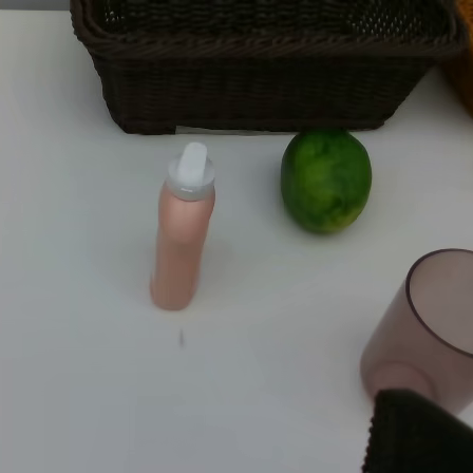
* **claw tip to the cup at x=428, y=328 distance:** 24 centimeters
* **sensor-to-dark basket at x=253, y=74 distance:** 48 centimeters
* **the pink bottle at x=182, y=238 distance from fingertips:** 25 centimeters
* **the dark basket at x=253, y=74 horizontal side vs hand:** right
